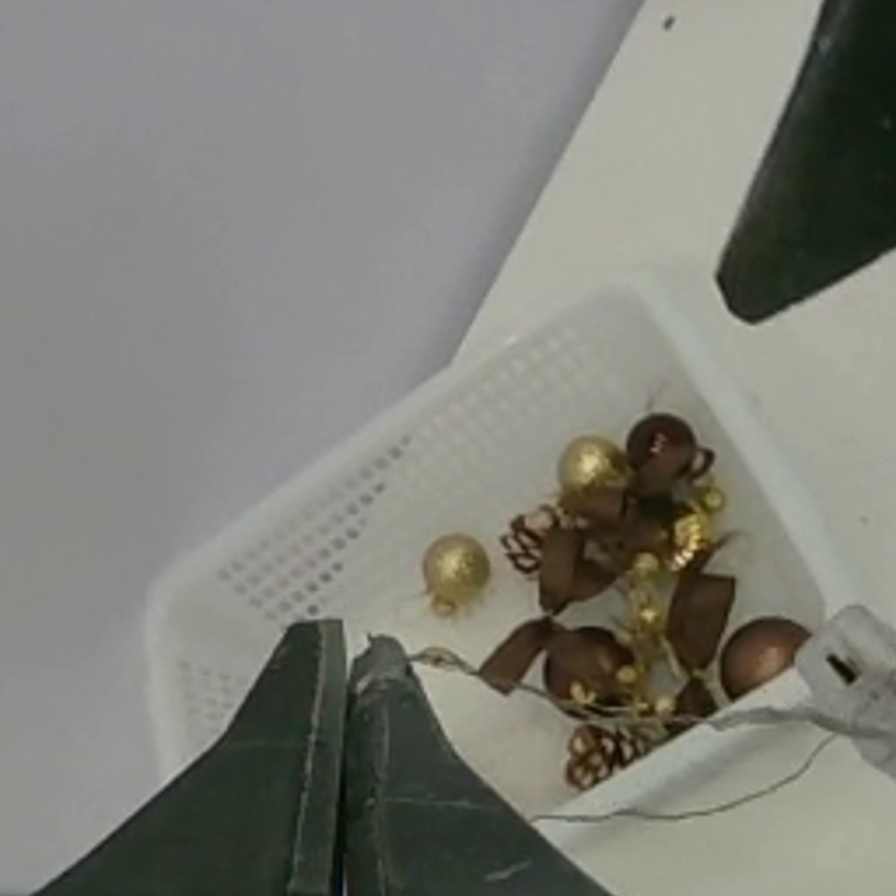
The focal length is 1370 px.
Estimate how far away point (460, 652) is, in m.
0.775
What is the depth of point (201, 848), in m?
0.087
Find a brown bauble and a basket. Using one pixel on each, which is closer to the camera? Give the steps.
Brown bauble: pixel (761, 649), depth ~ 61.8 cm
Basket: pixel (460, 456), depth ~ 76.2 cm
Depths: 61.8 < 76.2
Closer: brown bauble
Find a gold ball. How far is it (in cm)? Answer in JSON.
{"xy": [460, 565], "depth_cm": 76.4}
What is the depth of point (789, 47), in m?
0.834
